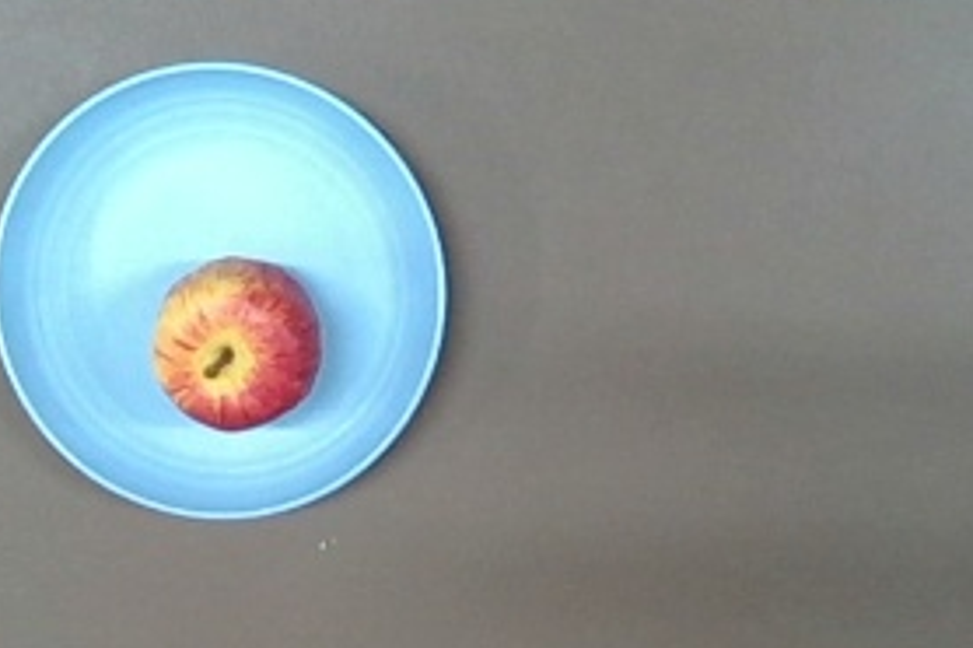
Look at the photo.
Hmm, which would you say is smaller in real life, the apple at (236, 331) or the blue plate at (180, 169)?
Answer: The apple.
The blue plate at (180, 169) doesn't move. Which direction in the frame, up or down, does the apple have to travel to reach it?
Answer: Up.
